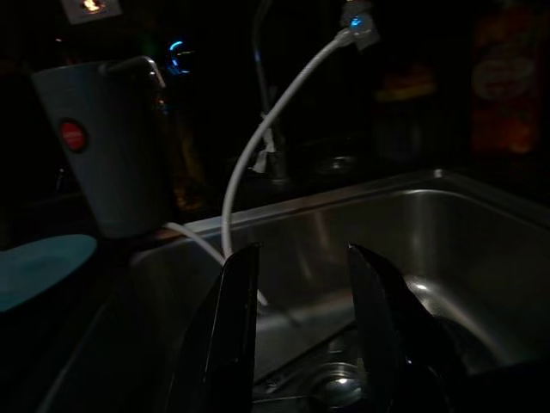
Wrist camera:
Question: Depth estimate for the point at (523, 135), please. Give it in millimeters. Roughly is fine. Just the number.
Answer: 492

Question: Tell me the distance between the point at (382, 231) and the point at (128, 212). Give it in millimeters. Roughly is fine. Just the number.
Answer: 389

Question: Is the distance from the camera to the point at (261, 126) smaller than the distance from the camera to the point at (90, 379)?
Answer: No.

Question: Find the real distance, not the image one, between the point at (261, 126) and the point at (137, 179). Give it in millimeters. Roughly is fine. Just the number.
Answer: 191

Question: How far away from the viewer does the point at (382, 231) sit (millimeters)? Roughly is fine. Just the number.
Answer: 556

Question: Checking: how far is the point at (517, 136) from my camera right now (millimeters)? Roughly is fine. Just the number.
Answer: 496

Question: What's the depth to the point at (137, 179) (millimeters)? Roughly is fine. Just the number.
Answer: 486

